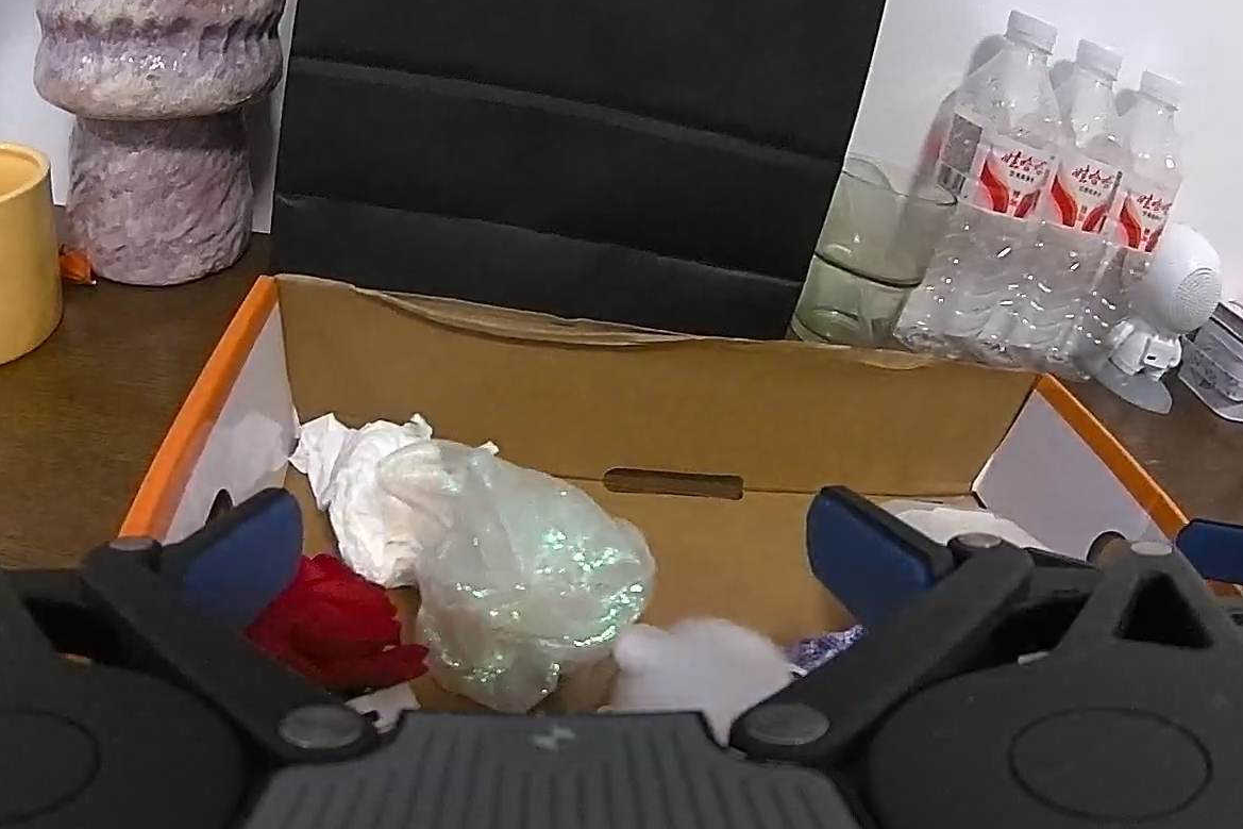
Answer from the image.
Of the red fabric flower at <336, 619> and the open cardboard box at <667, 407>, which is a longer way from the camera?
open cardboard box
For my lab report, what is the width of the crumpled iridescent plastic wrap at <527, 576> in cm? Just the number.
5.8
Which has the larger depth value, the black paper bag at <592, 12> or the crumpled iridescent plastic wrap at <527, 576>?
black paper bag
